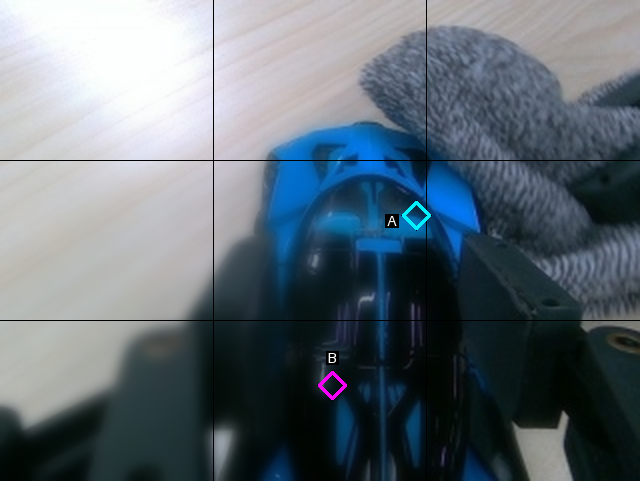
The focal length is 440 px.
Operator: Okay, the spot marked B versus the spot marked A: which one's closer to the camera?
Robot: The spot marked B
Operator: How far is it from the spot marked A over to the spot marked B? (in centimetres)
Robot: 4.8 centimetres
